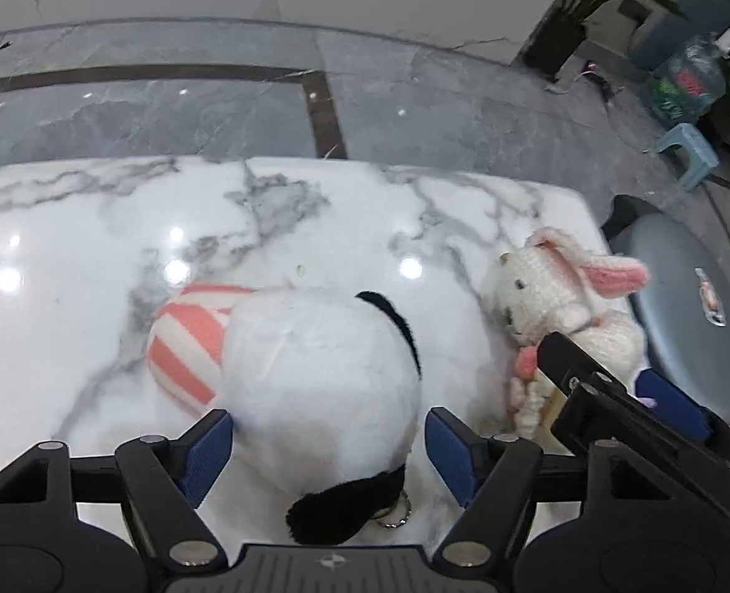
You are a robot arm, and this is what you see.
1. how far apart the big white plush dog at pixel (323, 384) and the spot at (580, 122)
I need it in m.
1.44 m
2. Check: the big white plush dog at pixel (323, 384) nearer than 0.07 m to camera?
no
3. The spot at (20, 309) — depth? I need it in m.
0.19 m
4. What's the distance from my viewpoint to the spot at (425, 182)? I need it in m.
0.31 m
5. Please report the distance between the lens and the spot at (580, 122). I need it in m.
1.27 m
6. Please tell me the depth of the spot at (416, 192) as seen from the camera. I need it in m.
0.30 m
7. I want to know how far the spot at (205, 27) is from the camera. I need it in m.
0.92 m
